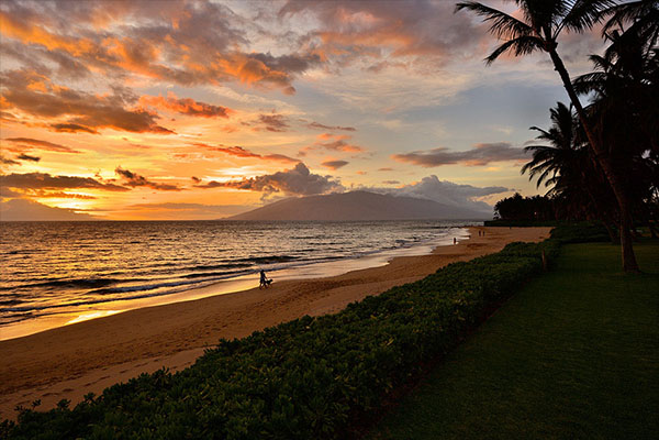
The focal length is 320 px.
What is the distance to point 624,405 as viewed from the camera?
487 cm

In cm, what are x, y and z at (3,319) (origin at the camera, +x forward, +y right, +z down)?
(1720, -1725, 526)

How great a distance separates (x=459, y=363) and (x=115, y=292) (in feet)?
83.6

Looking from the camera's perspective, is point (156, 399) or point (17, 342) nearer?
point (156, 399)

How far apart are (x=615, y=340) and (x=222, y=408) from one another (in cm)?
846

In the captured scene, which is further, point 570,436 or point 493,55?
point 493,55

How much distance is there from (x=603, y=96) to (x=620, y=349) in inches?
687

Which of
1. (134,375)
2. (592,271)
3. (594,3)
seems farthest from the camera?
(592,271)

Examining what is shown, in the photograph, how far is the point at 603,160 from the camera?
13820 millimetres

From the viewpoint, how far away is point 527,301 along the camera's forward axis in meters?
11.0

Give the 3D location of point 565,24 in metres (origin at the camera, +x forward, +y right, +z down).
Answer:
(13.60, 9.86, -8.16)

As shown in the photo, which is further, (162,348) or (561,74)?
(561,74)

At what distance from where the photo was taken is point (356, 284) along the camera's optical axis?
71.5 feet

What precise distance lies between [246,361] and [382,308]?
426 cm

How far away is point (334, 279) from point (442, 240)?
51.6 meters

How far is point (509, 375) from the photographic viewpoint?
19.5 feet

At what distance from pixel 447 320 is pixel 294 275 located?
22026mm

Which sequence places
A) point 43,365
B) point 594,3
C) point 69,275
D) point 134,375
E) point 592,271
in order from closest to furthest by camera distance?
point 134,375
point 43,365
point 594,3
point 592,271
point 69,275

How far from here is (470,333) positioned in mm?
8195

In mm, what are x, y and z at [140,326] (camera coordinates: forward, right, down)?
(14734, -8594, 4808)

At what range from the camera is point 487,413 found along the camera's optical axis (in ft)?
15.8

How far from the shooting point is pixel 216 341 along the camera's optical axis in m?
11.9

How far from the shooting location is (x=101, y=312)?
18156 mm
